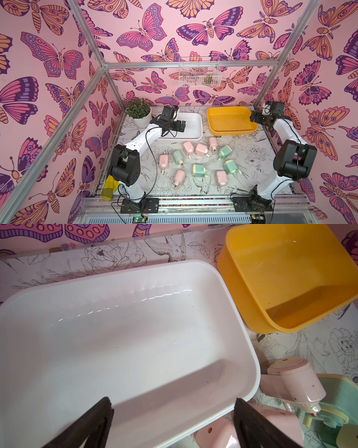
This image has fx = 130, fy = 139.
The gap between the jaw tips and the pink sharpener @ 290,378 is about 9 inches.
